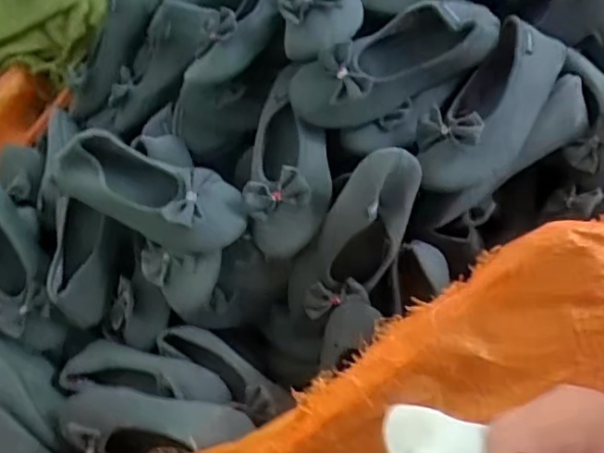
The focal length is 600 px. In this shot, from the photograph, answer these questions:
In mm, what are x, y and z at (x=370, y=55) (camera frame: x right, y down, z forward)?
(83, -208, 736)

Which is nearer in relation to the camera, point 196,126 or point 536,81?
point 536,81

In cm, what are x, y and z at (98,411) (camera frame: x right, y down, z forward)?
(-22.1, 20.1, 65.7)

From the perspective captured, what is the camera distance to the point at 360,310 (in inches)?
26.50

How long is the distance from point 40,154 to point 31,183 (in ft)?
0.18

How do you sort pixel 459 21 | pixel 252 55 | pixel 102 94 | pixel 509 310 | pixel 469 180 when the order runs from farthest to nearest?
pixel 102 94
pixel 252 55
pixel 459 21
pixel 469 180
pixel 509 310

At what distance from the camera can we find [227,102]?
0.78 metres

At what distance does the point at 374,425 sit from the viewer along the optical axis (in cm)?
58.2

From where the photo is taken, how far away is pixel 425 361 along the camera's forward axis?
57.7 cm

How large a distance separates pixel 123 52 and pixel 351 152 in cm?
53.9

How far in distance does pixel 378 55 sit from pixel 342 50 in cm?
7.0

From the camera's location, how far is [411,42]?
2.401ft

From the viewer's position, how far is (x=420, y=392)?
1.921 feet

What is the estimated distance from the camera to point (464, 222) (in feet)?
2.44

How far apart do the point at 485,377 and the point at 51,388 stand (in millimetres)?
522

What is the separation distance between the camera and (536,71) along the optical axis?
70.0 centimetres

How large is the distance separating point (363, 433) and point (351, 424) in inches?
0.58

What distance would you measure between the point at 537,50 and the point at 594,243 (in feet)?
0.92

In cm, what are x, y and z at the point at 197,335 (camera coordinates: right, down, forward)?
(-12.7, 13.2, 73.6)

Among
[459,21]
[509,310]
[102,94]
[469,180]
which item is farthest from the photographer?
[102,94]

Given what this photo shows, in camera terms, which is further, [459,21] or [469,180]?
[459,21]

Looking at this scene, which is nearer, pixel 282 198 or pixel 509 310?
pixel 509 310

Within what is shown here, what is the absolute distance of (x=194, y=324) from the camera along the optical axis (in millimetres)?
757
